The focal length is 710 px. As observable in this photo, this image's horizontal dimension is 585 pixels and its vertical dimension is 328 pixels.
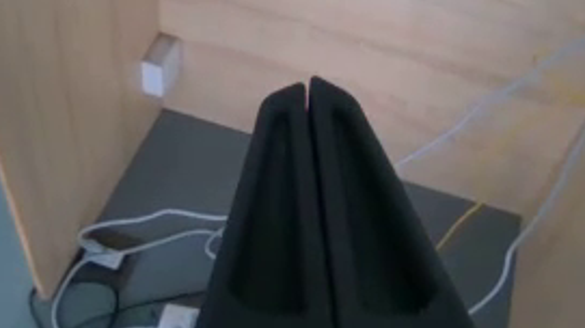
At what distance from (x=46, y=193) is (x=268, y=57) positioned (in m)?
0.454

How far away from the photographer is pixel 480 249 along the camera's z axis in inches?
52.45

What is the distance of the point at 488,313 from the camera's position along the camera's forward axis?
1.259 meters

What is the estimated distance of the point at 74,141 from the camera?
1.062 metres

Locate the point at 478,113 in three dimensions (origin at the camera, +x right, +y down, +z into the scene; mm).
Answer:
(313, -86, 1213)

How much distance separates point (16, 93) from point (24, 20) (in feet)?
0.299

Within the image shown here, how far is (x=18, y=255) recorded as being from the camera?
1.209 m

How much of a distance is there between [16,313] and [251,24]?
61.6cm

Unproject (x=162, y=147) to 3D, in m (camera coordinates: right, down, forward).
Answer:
(-0.248, -0.031, 1.369)

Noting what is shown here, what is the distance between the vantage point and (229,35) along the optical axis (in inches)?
48.81

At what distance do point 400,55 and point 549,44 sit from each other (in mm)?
227

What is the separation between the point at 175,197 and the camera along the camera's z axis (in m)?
1.310

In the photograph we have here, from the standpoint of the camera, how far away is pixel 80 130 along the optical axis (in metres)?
1.068

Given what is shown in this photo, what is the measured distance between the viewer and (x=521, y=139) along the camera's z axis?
4.055ft

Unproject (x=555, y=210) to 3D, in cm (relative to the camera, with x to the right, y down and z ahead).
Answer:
(42.9, 7.5, 118.6)

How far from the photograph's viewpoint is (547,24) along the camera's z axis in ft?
3.461

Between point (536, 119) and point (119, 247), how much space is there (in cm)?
73.8
